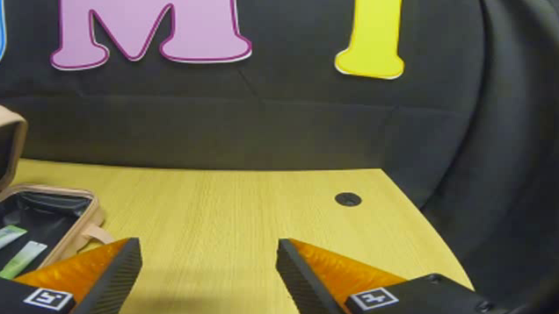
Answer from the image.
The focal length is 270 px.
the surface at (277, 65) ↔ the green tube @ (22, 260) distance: 563 mm
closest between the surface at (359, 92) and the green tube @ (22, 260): the green tube @ (22, 260)
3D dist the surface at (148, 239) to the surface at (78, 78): 360 mm
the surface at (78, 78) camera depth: 367 mm
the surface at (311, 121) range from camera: 529 mm
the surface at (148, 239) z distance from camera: 360 mm
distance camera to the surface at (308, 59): 441 mm
